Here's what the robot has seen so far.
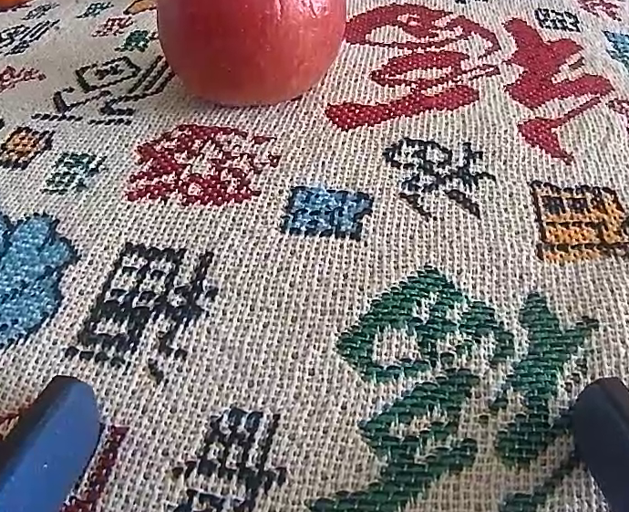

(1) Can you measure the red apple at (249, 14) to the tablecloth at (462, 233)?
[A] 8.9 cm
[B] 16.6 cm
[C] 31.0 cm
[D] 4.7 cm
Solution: A
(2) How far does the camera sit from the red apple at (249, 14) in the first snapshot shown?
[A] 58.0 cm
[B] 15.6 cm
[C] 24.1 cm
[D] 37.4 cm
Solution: B
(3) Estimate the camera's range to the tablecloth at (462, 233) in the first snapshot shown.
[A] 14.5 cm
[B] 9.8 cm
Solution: A
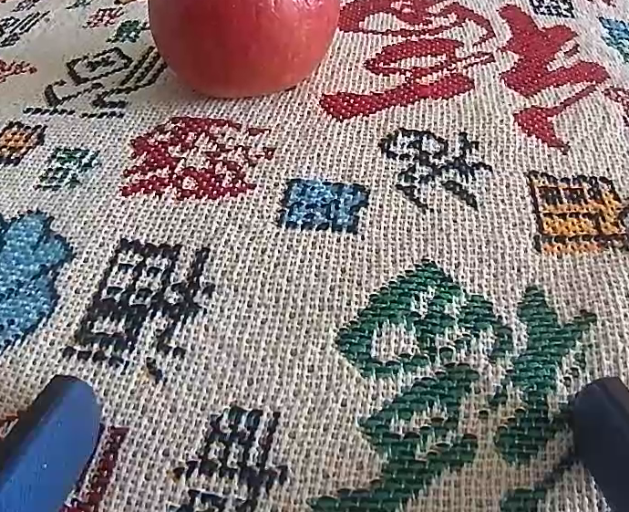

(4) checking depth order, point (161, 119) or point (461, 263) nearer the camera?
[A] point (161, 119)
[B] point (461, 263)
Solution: B
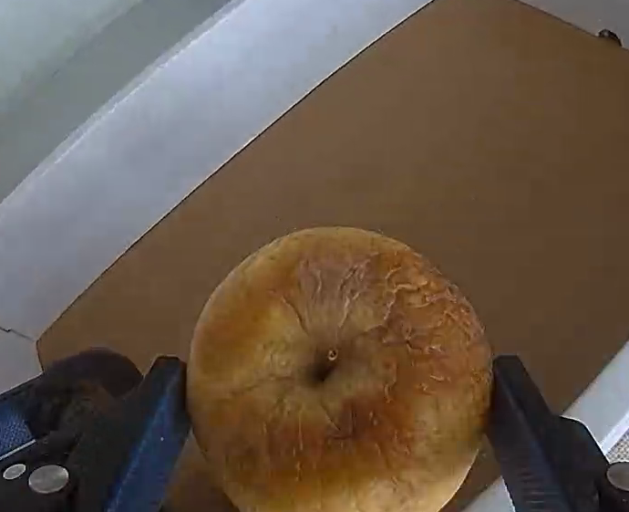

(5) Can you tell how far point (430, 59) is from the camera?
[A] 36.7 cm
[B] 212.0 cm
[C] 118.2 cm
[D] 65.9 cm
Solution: A
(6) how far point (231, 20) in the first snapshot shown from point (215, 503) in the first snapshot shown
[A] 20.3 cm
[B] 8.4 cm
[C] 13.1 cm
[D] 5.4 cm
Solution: C
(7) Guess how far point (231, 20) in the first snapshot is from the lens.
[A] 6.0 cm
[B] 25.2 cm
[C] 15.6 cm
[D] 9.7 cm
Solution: C
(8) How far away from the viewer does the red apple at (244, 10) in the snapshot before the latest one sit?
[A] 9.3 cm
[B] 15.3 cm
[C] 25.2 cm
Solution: B
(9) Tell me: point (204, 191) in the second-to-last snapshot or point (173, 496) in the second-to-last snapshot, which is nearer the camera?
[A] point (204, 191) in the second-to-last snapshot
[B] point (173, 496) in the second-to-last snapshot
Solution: B
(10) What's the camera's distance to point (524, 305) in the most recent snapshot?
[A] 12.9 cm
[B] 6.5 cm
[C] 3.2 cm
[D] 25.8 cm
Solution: D
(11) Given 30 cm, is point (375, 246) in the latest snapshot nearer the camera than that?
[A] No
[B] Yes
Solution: B
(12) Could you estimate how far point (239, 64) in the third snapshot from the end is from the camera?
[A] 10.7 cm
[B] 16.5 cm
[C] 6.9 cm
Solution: B
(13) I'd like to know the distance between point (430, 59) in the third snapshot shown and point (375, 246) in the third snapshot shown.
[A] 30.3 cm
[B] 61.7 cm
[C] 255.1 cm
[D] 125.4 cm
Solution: A
